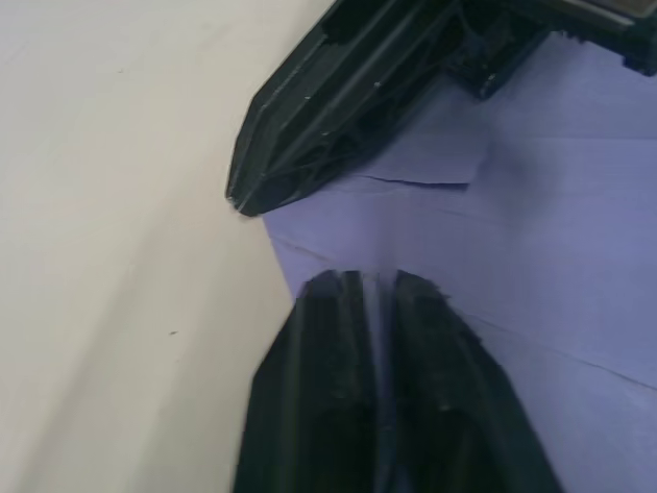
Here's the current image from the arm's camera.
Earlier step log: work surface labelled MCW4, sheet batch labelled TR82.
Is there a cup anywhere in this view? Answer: No, there isn't.
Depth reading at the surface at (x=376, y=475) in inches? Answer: 2.6 inches
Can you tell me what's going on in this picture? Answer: A purple, paper-like sheet with visible creases lies on a pale, cream-coloured surface. A dark gripper jaw reaches in from the bottom, and another dark, ribbed gripper-like part comes in from the top right with its tip near the sheet's edge.
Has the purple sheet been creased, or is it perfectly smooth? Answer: It's creased.
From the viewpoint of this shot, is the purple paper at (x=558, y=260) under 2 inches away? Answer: No
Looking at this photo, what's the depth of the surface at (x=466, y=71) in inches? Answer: 4.5 inches
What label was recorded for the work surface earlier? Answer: The work surface was labelled MCW4.
